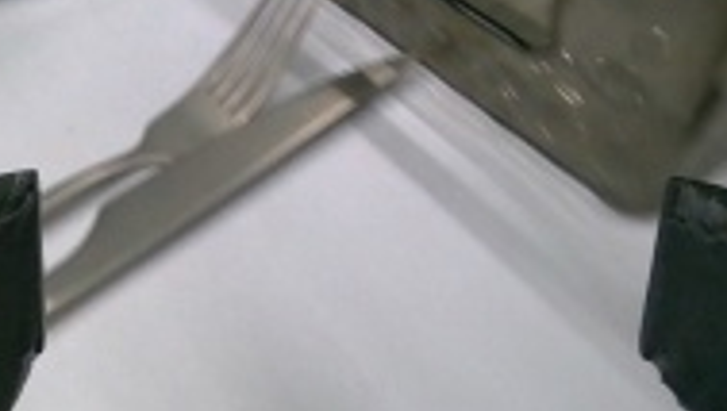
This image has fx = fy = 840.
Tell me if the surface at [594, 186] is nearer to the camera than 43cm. Yep
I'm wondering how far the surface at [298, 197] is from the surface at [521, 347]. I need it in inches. 2.6in
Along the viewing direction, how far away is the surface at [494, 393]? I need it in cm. 18.2cm
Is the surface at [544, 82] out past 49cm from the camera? Nope
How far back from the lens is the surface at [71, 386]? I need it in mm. 186mm
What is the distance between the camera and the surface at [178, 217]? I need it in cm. 20.9cm
